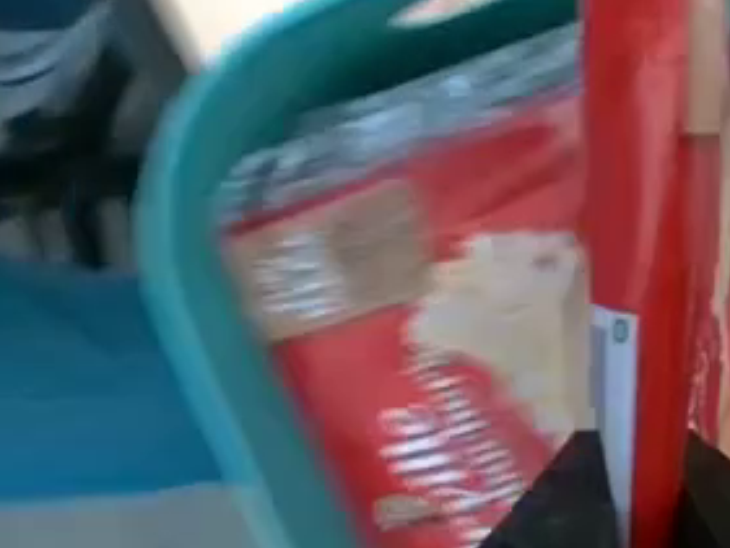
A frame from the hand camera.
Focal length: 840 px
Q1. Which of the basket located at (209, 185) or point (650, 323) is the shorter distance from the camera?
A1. Point (650, 323).

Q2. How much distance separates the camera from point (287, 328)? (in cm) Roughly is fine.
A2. Around 20 cm.

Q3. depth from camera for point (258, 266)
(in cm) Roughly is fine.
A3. Around 20 cm.

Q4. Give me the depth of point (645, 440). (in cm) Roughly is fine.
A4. Around 8 cm.

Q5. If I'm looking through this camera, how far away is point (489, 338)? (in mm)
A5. Around 186 mm.

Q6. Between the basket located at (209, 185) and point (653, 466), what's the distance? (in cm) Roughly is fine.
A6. Around 14 cm.

